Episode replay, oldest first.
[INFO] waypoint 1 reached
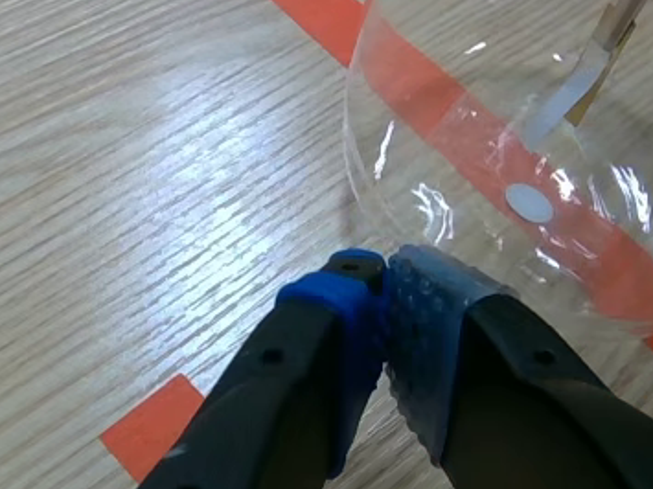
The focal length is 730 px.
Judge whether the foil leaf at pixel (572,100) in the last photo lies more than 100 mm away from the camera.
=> Yes
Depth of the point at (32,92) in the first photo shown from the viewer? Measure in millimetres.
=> 182 mm
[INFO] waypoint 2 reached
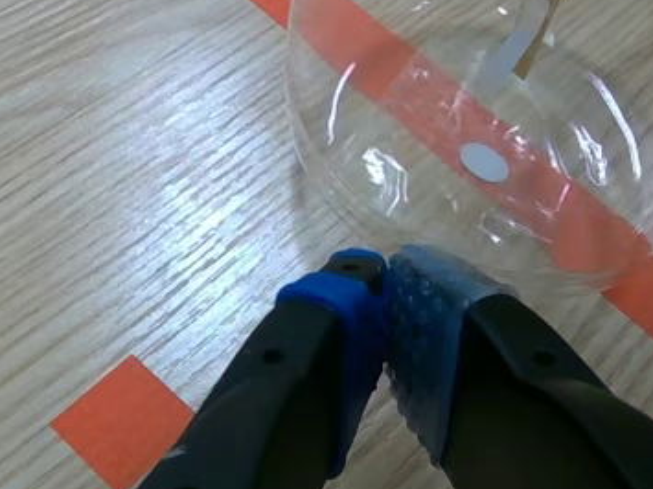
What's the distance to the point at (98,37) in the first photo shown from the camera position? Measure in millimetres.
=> 194 mm
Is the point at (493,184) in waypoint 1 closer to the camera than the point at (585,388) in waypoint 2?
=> No
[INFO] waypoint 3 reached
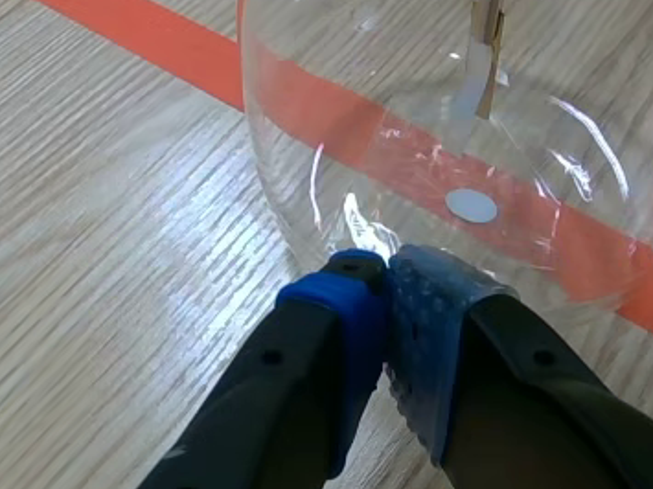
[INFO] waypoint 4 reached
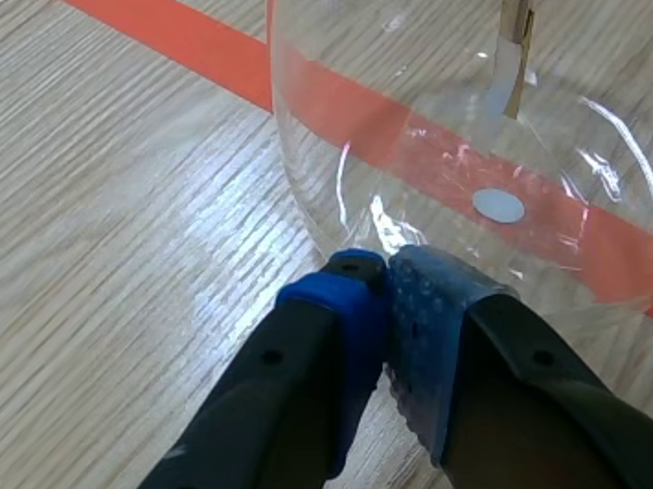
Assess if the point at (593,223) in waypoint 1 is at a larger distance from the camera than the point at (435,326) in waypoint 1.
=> Yes
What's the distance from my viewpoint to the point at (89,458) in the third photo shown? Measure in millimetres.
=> 148 mm
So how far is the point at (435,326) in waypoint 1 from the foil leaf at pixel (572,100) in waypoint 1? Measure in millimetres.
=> 112 mm
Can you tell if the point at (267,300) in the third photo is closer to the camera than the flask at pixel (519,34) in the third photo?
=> Yes
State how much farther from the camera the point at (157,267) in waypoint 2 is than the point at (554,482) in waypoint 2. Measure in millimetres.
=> 74 mm
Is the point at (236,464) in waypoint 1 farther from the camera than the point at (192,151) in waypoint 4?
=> No
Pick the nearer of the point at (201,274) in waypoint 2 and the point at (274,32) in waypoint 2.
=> The point at (201,274) in waypoint 2
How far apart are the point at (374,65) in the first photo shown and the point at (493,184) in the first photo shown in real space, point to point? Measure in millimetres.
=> 47 mm
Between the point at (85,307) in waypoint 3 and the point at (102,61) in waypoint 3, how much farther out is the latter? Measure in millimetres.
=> 47 mm
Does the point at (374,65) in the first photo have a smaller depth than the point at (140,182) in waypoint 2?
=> No
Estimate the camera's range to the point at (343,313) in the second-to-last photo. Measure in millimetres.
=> 131 mm
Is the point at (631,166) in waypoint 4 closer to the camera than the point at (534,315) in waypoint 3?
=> No
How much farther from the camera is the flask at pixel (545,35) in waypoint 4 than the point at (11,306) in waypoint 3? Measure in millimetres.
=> 31 mm
